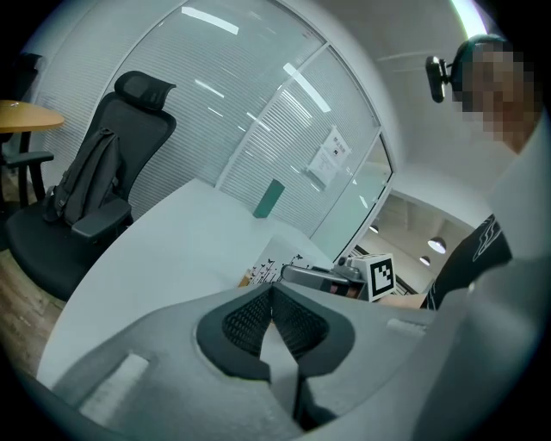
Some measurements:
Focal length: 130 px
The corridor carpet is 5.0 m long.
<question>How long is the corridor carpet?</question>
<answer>5.0 m</answer>
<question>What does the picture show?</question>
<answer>A gripper over a white table in an office with glass walls, with a bag on an office chair to the left and a person on the right.</answer>
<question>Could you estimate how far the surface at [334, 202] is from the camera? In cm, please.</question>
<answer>Around 132.5 centimetres.</answer>
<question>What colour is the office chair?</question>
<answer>Black</answer>
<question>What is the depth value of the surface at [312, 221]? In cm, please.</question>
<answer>Around 131.7 centimetres.</answer>
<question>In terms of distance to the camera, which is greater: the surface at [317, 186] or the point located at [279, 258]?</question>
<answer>The surface at [317, 186].</answer>
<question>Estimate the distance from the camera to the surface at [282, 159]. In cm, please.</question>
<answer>Around 92.7 centimetres.</answer>
